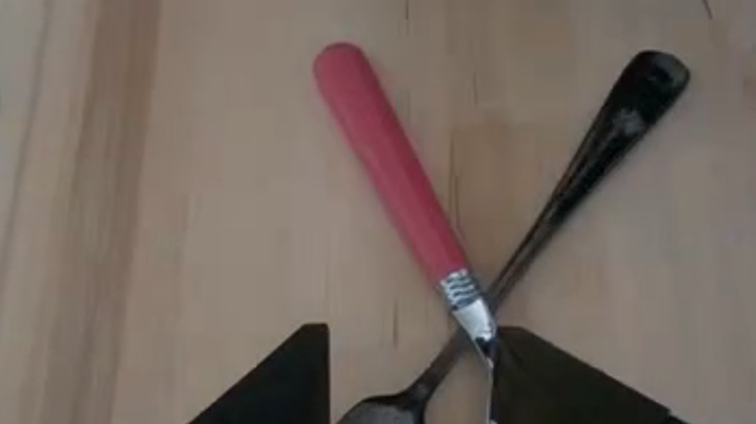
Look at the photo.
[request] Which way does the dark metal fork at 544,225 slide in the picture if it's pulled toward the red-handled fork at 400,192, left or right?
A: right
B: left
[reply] B
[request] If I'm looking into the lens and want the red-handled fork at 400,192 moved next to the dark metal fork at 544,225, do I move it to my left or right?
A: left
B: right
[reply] A
